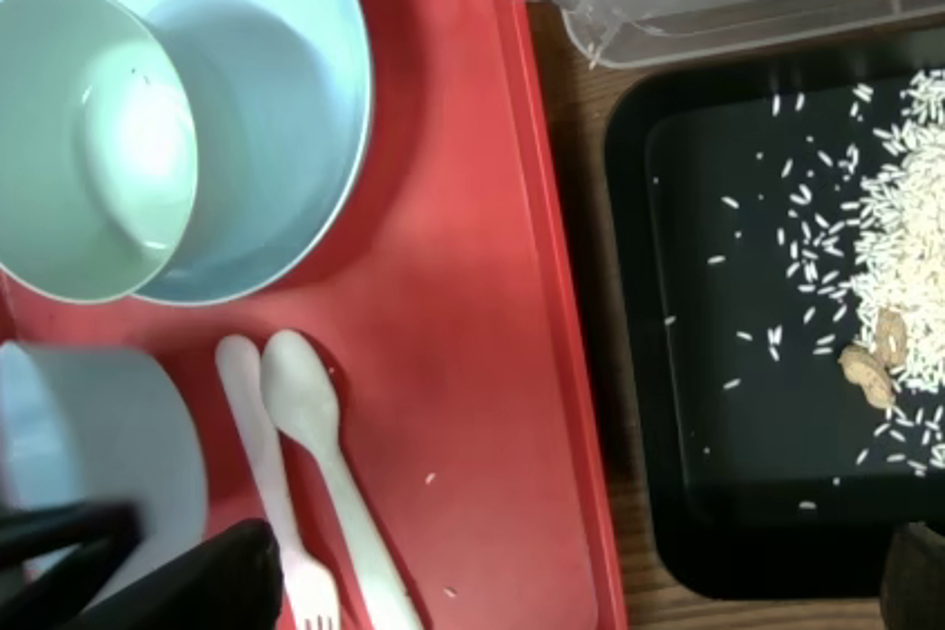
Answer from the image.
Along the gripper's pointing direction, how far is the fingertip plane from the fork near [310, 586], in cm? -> Around 17.5 centimetres
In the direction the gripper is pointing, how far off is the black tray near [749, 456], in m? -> Around 0.163 metres
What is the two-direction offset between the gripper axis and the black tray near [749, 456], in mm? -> Right by 66 millimetres and down by 108 millimetres
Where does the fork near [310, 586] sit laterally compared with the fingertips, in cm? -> Left by 12.6 centimetres
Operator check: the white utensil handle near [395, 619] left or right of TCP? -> Left
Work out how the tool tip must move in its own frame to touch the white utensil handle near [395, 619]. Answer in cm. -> Left by 8.4 centimetres, down by 19.8 centimetres and forward by 16.1 centimetres
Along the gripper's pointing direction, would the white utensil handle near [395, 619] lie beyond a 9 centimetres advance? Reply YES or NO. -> YES
